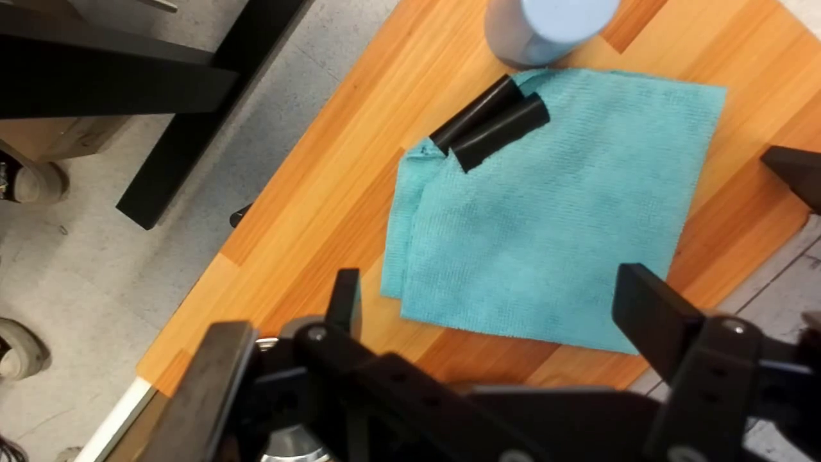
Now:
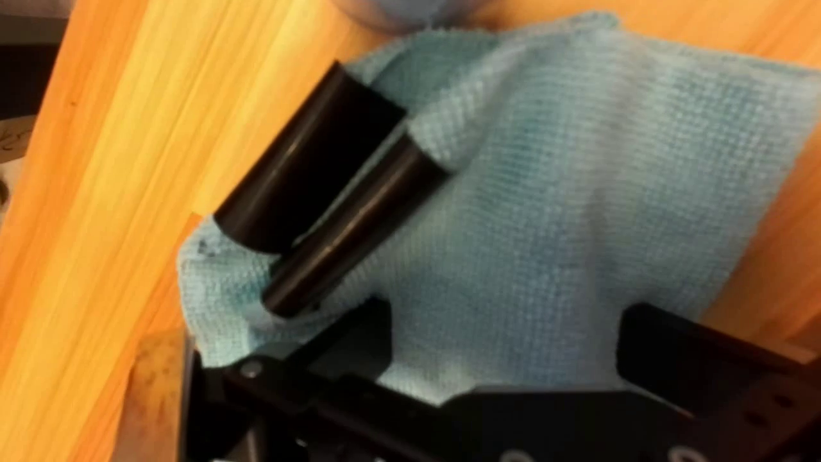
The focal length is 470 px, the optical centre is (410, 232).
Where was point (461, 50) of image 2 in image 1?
[555, 79]
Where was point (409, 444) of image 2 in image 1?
on the gripper
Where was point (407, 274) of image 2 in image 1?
[515, 184]
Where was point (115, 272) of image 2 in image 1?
[347, 178]
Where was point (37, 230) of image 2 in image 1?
[314, 150]
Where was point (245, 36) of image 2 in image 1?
[448, 64]
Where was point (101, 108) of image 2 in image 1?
[368, 90]
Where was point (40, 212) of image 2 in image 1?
[318, 140]
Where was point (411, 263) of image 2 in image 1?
[518, 177]
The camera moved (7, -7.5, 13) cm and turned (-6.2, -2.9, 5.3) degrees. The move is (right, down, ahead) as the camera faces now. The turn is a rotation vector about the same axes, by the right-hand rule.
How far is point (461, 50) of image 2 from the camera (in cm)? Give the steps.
Same point in image 1: (555, 79)
Lens distortion: small
Without the rotation = (555, 79) rotated by (6.2, 2.9, -5.3) degrees = (570, 2)
Parallax in x = 570 - 461 = 109 px
Pixels from centre = 570 - 410 = 160 px
Depth = (focal length · move right - pixels from centre · move ahead) / parallax = (470 · 7 - 160 · 13) / 109 = (3290 - 2080) / 109 = 1210 / 109 = 11.1 cm
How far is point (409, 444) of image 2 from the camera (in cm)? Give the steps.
Same point in image 1: it moves with the camera, so can't triangulate
Estimated depth ≈ 7.8 cm
